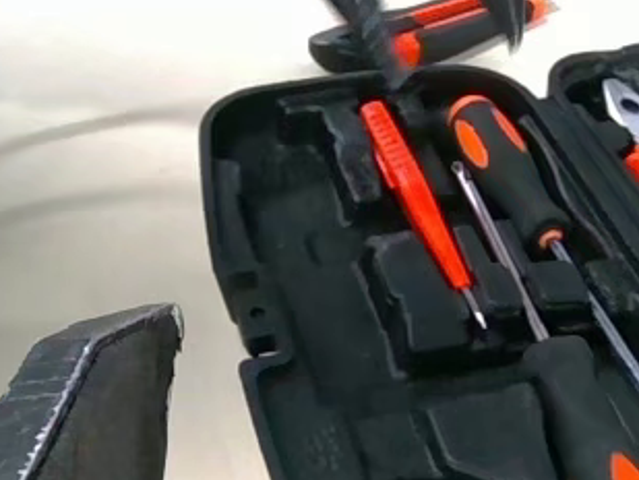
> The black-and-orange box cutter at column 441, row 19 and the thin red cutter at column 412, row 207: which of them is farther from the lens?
black-and-orange box cutter
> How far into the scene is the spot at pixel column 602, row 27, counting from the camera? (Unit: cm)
43.0
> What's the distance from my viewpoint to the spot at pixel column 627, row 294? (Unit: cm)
26.4
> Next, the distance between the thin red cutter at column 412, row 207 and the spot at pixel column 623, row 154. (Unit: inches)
3.8
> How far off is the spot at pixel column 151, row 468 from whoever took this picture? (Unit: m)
0.086
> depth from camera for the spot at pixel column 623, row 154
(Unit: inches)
12.7
